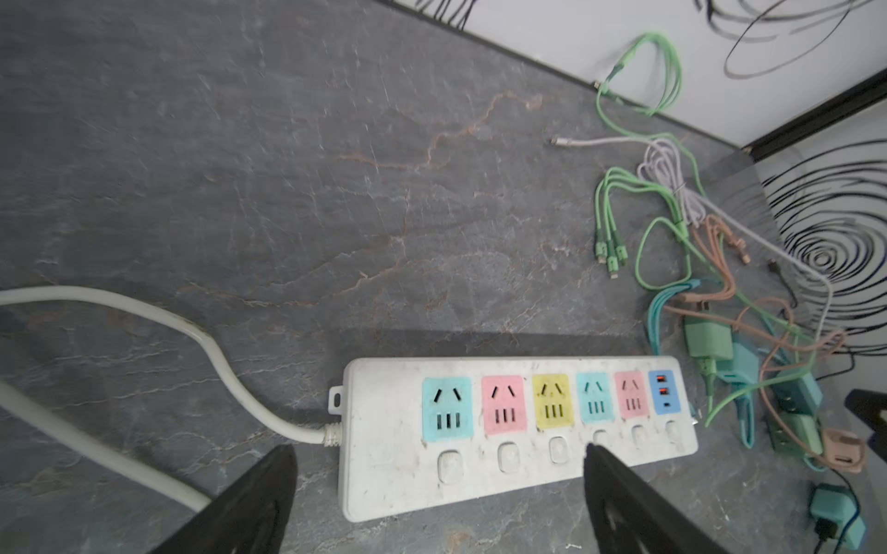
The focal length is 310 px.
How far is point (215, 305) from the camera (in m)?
0.187
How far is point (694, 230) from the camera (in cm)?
41.1
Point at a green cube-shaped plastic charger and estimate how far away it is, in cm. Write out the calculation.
Pixel: (709, 335)
Opposite edges: (706, 358), (711, 321)
Apparent span = √((711 − 706)² + (358 − 321)²) = 37 px
True span ≈ 3.8 cm
Distance from the camera = focal length × true span / apparent span = 310 × 3.8 / 37 = 31.8 cm
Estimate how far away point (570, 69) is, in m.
0.431
